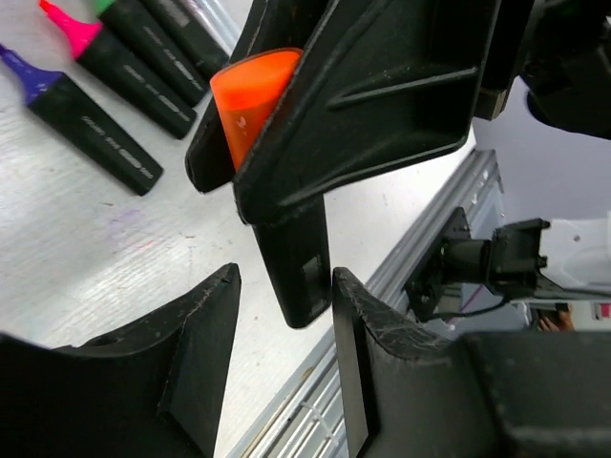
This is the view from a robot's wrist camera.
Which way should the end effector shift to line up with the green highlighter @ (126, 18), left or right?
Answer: Confirmed: left.
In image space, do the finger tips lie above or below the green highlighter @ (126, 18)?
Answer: In the photo, the finger tips are below the green highlighter @ (126, 18).
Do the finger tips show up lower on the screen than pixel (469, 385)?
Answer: No.
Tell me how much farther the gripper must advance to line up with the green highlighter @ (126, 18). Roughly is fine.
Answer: Something like 6 inches.
